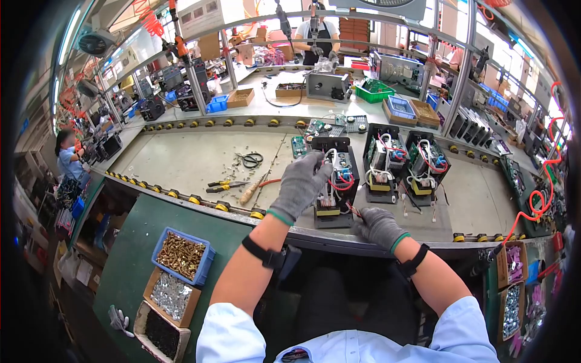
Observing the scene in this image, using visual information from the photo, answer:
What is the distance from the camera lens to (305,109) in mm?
1041

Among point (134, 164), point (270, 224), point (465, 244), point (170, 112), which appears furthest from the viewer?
point (170, 112)

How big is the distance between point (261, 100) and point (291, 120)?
31.8cm

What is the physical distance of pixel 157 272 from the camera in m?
0.402

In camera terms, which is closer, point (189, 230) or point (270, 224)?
point (270, 224)

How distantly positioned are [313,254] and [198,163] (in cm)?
72.5

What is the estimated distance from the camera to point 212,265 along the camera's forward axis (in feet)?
1.512

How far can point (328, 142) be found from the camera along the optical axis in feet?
1.745

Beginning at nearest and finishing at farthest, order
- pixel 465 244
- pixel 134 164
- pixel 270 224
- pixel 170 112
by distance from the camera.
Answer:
1. pixel 270 224
2. pixel 465 244
3. pixel 134 164
4. pixel 170 112

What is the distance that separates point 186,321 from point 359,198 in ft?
2.118

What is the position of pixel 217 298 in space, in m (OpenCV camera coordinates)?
(-0.143, 0.208, 0.262)

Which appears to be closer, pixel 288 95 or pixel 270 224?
pixel 270 224

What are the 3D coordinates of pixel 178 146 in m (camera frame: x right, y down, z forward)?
(-0.780, -0.238, 1.026)

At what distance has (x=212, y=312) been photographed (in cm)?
22.9

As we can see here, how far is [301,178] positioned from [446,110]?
1035mm

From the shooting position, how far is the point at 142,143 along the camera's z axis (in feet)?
3.585

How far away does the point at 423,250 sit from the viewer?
12.58 inches

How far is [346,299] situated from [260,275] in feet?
1.399

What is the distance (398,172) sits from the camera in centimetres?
53.0

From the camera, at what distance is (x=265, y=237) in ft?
1.032

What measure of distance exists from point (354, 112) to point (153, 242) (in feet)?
4.068

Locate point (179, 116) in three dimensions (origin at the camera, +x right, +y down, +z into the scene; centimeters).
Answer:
(-92.1, -51.6, 117.6)

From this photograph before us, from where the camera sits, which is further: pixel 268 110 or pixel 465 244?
pixel 268 110
